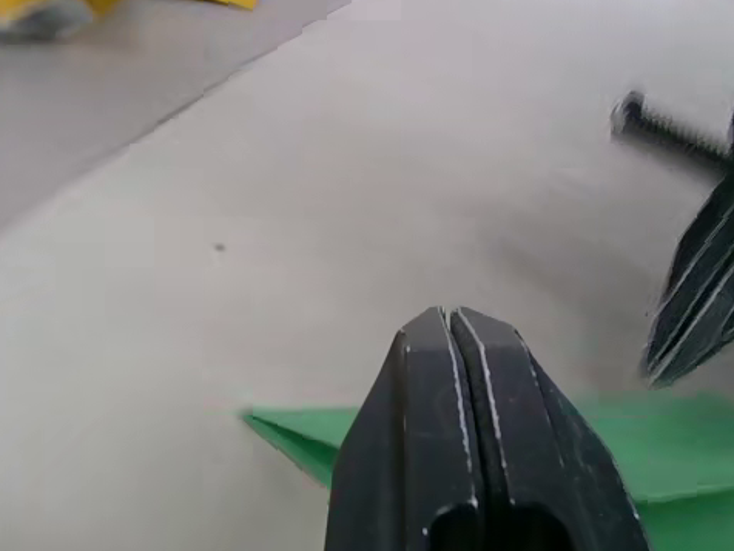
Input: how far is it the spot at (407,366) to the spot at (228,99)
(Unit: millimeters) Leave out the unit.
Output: 253
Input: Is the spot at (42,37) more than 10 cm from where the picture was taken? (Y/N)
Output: Y.
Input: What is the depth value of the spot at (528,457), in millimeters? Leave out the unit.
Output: 61
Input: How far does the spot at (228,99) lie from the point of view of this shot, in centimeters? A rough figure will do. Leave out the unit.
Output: 30
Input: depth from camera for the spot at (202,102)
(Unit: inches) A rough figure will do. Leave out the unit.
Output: 11
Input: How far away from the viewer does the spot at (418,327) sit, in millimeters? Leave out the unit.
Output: 80
